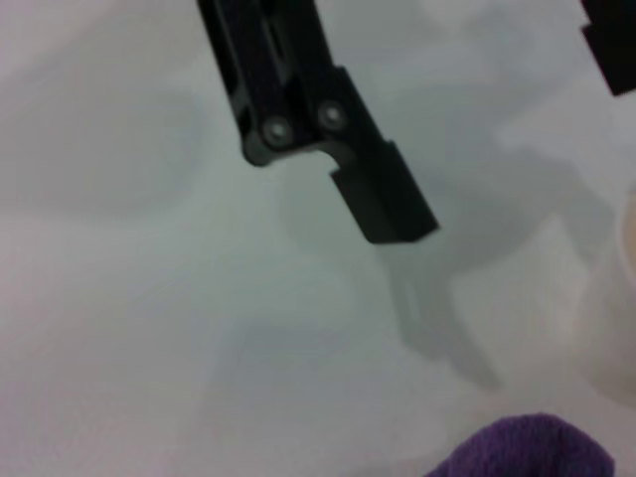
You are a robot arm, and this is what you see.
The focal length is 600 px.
Give the 3D distance separating the spot at <445, 413> and the spot at <8, 34>. Measure in centimeters. Number only. 29.2
Which object has the greater depth, the spot at <8, 34> or the spot at <278, 334>? spot at <8, 34>
Give the 3D distance separating the spot at <501, 377> and the spot at <319, 174>. Measure in centimeters. Number only. 12.1
